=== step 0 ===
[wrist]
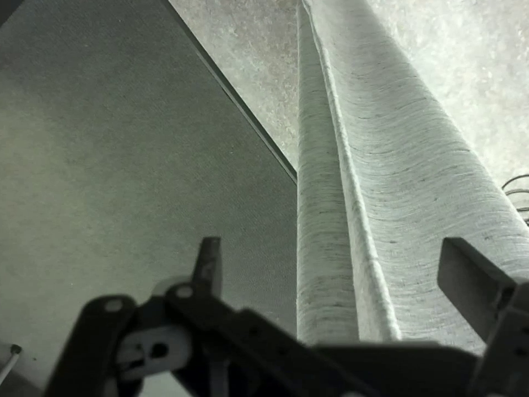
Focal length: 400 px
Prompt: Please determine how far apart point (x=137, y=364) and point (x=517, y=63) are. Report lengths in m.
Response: 1.70 meters.

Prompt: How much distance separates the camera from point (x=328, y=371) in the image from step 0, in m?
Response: 0.08 meters.

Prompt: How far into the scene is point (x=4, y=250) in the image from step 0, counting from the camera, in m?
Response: 2.20 meters.

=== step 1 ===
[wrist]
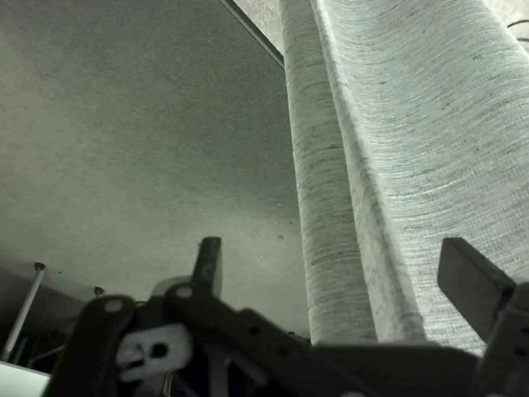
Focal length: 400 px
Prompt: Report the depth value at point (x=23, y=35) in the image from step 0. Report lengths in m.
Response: 1.55 meters.

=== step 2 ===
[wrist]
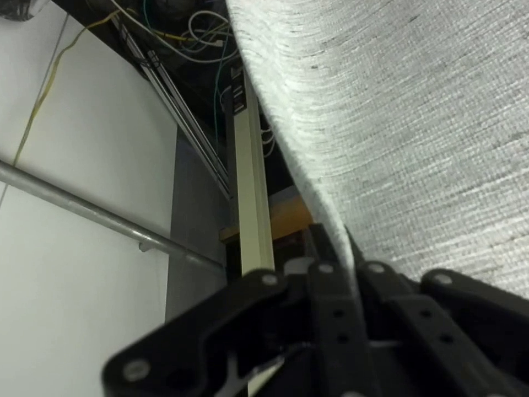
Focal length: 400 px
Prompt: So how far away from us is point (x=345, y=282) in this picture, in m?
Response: 0.12 meters.

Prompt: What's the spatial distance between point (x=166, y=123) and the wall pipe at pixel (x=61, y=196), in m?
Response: 0.81 meters.

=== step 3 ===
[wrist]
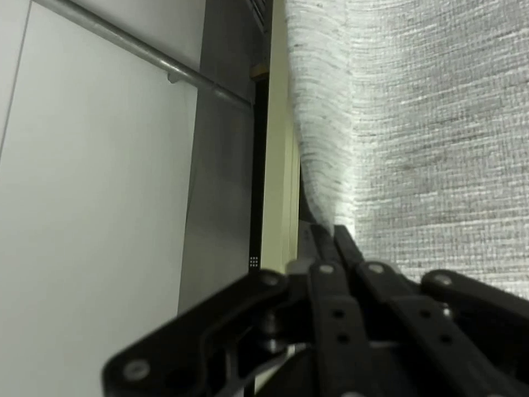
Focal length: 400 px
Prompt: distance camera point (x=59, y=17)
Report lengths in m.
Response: 1.02 meters.

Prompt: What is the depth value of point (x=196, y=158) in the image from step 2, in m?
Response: 1.87 meters.

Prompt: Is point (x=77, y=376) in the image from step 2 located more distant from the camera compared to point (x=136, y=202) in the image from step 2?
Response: No.

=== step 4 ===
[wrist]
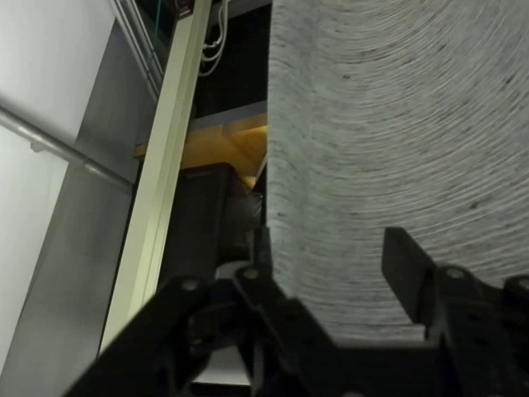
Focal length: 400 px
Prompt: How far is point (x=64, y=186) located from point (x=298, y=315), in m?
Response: 1.34 meters.

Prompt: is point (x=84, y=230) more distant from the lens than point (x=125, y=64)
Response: No.

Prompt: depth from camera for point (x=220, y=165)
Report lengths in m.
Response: 1.44 meters.

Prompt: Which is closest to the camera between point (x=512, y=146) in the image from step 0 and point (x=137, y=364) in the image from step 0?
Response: Point (x=137, y=364) in the image from step 0.

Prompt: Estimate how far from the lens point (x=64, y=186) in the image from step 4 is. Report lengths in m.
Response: 1.27 meters.

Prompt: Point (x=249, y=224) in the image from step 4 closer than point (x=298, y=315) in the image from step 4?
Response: No.

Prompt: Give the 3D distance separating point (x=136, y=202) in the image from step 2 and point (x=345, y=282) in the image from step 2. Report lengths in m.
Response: 1.34 meters.

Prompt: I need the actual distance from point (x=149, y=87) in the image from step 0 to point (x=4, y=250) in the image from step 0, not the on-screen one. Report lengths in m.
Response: 1.36 meters.

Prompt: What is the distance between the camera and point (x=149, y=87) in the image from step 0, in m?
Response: 1.62 meters.

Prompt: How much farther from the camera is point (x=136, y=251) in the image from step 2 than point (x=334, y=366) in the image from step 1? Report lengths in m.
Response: 1.20 meters.

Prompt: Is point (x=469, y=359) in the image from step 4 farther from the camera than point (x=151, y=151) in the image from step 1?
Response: No.

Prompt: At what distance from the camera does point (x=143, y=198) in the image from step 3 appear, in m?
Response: 1.17 meters.

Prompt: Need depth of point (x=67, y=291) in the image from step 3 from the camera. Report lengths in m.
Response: 0.95 meters.

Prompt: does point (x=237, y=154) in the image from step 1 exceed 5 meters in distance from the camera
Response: No.

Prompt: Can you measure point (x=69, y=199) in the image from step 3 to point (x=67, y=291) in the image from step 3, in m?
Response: 0.22 meters.

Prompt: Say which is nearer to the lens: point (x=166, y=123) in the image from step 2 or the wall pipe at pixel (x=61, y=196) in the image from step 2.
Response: The wall pipe at pixel (x=61, y=196) in the image from step 2.

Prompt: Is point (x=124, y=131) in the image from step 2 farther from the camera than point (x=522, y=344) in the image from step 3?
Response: Yes.

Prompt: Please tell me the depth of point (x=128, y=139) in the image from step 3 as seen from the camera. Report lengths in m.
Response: 1.15 meters.

